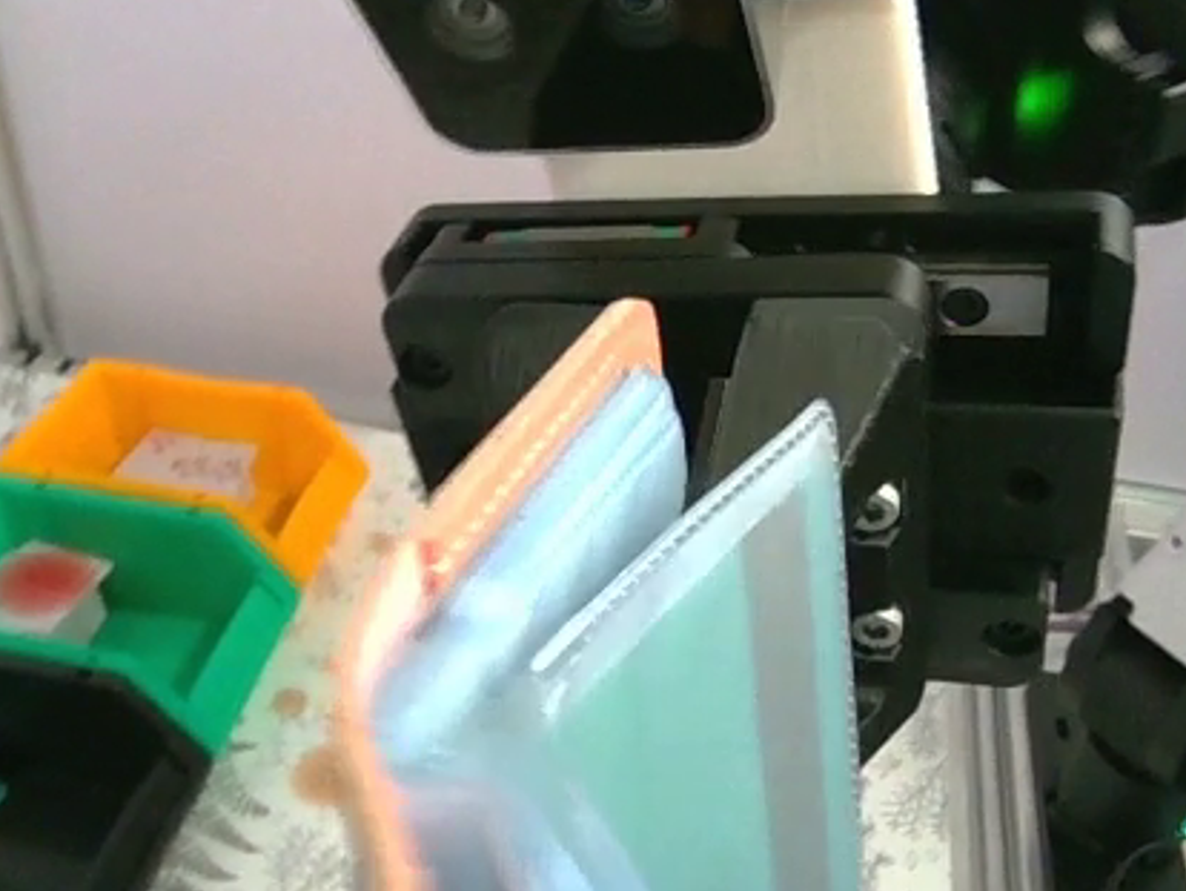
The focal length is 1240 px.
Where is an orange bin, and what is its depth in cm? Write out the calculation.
Location: (267, 436)
Edges: (57, 396), (350, 506)
Apparent span = √((350 − 57)² + (506 − 396)²) = 313 px
Physical span ≈ 18.5 cm
Distance from the camera = focal length × physical span / apparent span = 1240 × 18.5 / 313 = 73.3 cm
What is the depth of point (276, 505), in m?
0.770
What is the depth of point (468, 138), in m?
0.152
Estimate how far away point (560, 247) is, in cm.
16.5
